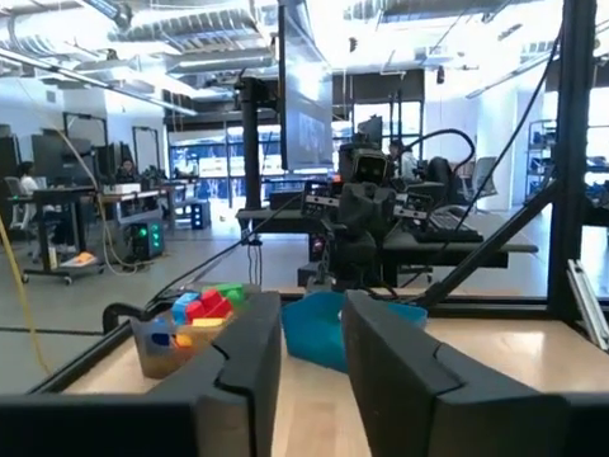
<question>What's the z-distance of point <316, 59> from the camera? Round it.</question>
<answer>60 in.</answer>
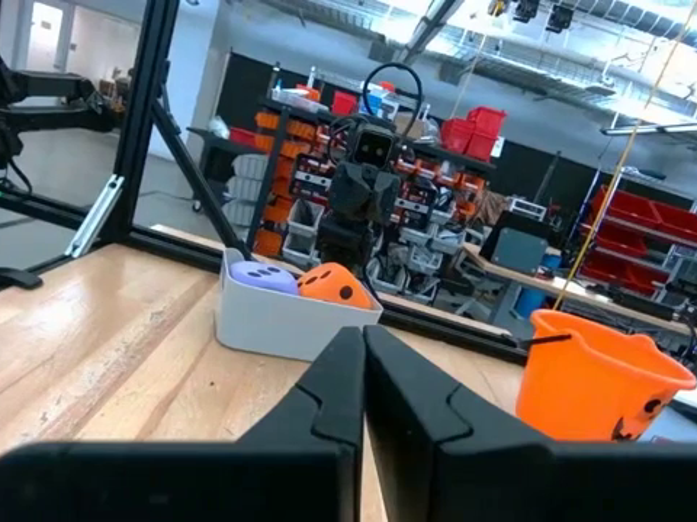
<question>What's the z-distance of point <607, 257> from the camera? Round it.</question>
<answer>151 in.</answer>
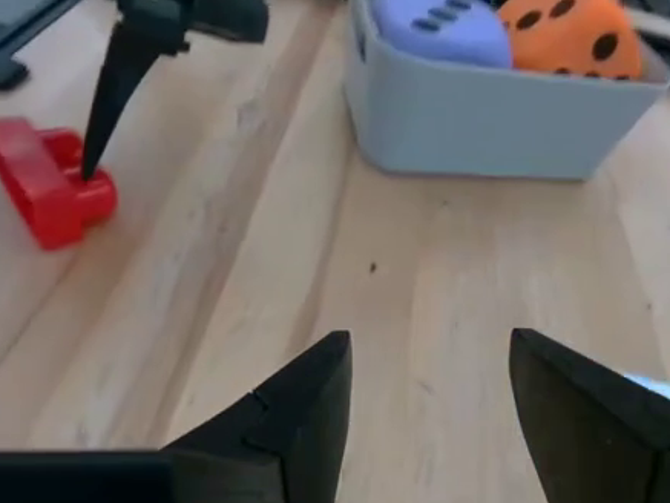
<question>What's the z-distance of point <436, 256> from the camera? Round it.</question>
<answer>11 in.</answer>
